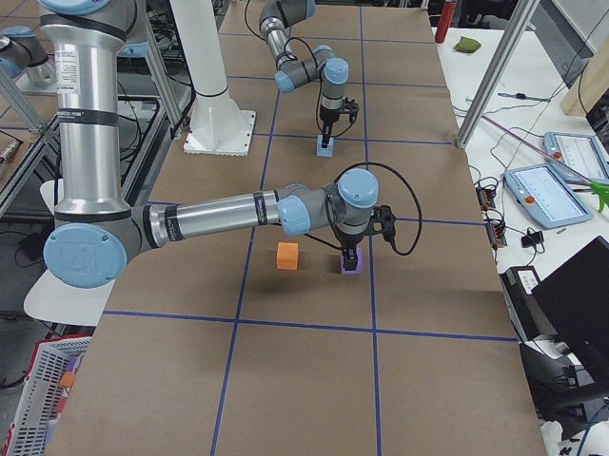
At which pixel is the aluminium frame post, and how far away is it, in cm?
(520, 22), 101.9 cm
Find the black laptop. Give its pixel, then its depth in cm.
(575, 297), 86.5 cm
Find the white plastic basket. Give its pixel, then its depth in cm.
(34, 416), 149.1 cm
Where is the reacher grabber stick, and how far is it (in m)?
(601, 188), 1.346 m
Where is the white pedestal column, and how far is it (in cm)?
(217, 124), 136.4 cm
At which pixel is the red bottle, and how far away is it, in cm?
(445, 20), 198.6 cm
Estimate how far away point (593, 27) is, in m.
3.175
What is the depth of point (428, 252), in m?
1.153
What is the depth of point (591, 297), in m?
0.820
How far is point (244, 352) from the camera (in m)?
0.969
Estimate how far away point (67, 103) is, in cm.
54.1
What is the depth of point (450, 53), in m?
2.042
